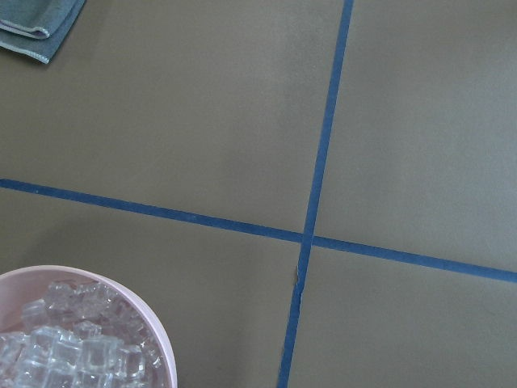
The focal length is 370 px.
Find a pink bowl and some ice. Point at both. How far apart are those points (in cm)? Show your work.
Pink bowl: pixel (22, 286), depth ≈ 31.5 cm
Ice: pixel (35, 317), depth ≈ 33.6 cm
Gap across the image ≈ 3.3 cm
Depth gap = 33.6 − 31.5 = 2.1 cm
Distance = √(gap across the image² + depth gap²) = √(3.3² + 2.1²) = 3.9 cm
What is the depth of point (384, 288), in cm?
37.1
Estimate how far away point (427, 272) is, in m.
0.371
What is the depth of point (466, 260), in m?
0.371
